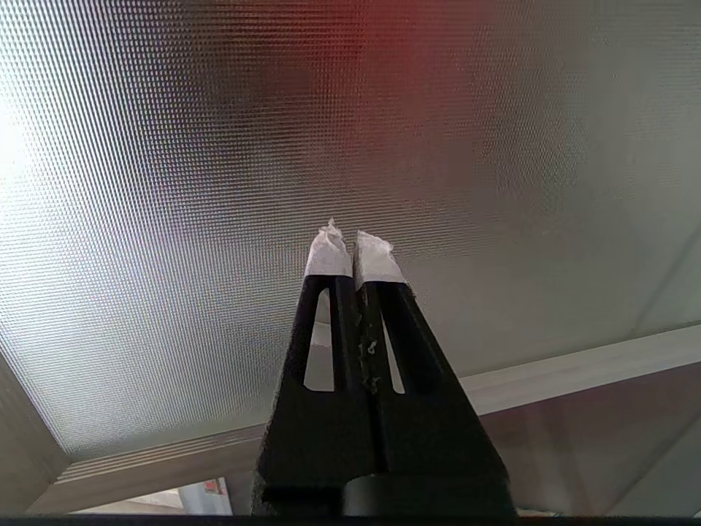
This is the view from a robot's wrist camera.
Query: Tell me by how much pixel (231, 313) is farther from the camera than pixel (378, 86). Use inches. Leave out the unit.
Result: 3.2
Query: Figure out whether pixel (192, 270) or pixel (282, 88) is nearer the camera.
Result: pixel (282, 88)
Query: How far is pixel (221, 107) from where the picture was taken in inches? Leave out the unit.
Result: 12.0
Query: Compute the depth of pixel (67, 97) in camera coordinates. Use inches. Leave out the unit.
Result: 11.2
